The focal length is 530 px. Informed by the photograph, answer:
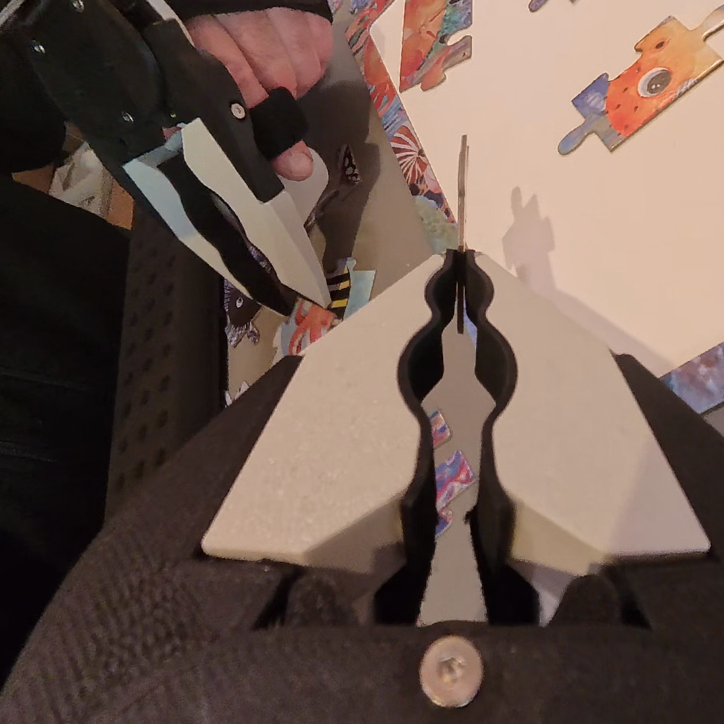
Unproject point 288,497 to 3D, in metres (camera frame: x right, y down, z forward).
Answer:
(-0.009, 0.017, 0.075)

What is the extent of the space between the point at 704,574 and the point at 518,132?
0.202 meters

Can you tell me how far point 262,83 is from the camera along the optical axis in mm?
254

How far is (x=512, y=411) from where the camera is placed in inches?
3.21

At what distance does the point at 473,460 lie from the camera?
202 mm

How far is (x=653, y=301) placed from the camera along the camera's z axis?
161 millimetres

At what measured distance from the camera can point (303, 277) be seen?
0.854 ft

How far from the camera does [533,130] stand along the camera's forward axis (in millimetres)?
208

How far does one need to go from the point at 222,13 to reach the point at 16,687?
24.9 cm

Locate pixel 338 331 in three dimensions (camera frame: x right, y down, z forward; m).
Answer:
(-0.004, -0.006, 0.103)

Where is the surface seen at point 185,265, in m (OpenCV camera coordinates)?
(-0.109, -0.064, 0.360)

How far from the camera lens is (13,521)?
0.367m

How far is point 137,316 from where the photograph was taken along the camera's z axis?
389 millimetres

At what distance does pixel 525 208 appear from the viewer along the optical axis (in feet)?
0.671

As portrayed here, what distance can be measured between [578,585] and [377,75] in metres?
0.303
